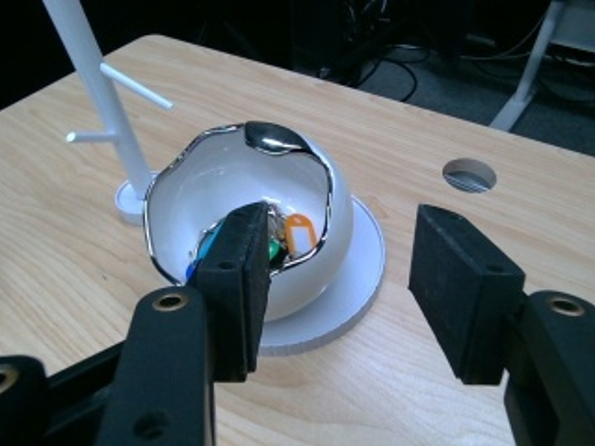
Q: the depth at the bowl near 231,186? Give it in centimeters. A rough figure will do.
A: Depth: 32cm.
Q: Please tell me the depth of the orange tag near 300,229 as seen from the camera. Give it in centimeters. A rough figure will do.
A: Approximately 31cm.
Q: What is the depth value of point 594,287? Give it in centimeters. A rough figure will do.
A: Its depth is about 30cm.
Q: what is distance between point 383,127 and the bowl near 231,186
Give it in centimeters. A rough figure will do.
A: roughly 21cm
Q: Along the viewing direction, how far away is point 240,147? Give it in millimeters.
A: It's about 295mm away.
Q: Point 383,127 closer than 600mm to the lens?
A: yes
